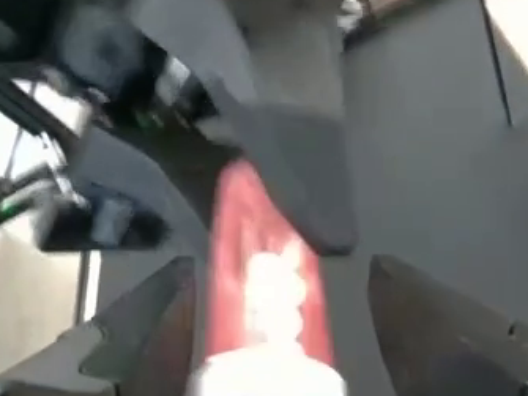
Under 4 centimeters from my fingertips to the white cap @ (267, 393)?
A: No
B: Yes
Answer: B
